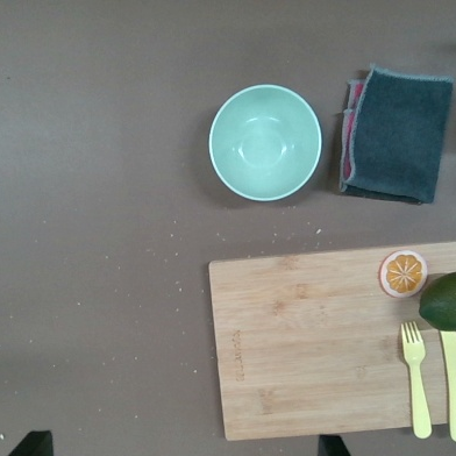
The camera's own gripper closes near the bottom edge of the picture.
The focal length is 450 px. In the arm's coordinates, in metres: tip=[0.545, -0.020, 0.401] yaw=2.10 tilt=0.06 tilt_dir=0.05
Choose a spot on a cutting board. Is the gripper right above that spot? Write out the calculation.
Cutting board: at (307, 322)
Going straight down, the gripper lands at: (216, 276)
Gap right in the image: about 0.112 m
Gap up in the image: about -0.060 m
Image right, in the arm's axes = (cos(yaw), sin(yaw)) = (cos(2.10), sin(2.10)) = (-0.505, 0.863)
Image up, in the arm's axes = (-sin(yaw), cos(yaw)) = (-0.863, -0.505)
Move = gap right * image right + gap up * image up = 0.112 * (-0.505, 0.863) + (-0.060) * (-0.863, -0.505) = (-0.005, 0.127) m
Target = tip + move = (0.545, -0.020) + (-0.005, 0.127) = (0.540, 0.107) m
Distance to move = sqrt((-0.005)^2 + 0.127^2) = 0.127 m
Lined up (within 0.02 m)? 0.127 >= 0.02, so no
